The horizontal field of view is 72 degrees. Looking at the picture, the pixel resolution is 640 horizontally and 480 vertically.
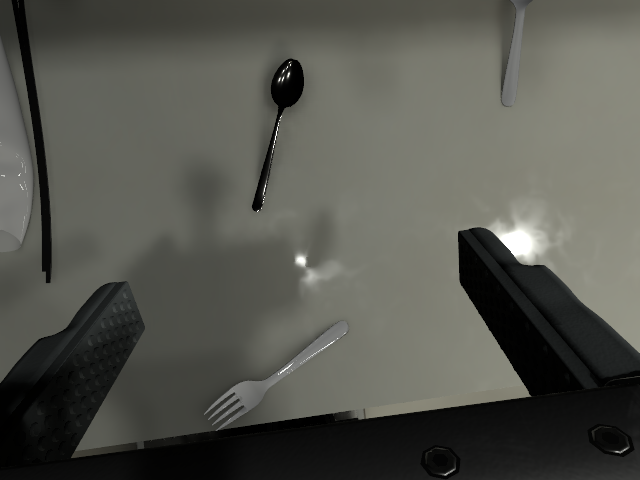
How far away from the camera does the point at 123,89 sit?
0.387 meters

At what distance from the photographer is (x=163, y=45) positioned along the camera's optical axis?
39.1 centimetres

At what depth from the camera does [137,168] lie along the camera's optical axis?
0.389m

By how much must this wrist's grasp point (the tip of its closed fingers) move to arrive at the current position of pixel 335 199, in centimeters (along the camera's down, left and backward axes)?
(-5.1, -2.3, -25.7)

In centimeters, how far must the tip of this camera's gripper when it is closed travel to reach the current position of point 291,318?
26.0

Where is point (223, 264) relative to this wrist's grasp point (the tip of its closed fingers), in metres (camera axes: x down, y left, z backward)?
(0.008, 0.078, -0.245)

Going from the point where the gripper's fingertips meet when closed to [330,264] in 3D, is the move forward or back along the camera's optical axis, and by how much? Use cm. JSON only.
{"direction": "forward", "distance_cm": 25.7}

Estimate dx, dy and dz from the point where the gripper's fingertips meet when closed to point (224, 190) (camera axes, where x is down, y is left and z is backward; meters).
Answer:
(-0.058, 0.077, -0.245)

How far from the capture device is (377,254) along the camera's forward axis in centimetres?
41.4

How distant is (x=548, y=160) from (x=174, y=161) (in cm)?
35.5

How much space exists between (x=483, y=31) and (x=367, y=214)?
210mm

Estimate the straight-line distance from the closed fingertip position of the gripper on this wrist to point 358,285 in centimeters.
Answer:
26.5

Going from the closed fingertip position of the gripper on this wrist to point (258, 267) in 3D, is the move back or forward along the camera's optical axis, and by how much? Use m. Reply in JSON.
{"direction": "forward", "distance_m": 0.249}

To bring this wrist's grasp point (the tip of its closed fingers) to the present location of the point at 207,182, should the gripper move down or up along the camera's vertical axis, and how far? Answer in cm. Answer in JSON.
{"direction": "up", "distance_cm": 6.5}

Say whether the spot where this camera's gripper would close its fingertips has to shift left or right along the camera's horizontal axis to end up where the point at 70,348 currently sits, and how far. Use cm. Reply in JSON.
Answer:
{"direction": "left", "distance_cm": 5.7}

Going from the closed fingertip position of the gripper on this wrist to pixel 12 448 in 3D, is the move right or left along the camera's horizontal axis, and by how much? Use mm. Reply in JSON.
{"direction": "left", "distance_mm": 55}

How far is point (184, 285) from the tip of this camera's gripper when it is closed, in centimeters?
26.7

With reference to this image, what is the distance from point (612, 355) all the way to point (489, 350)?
370 millimetres

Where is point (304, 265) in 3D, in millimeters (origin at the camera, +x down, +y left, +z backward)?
(23, 14, -406)

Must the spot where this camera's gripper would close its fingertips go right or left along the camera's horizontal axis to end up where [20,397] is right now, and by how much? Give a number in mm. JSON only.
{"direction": "left", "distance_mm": 59}
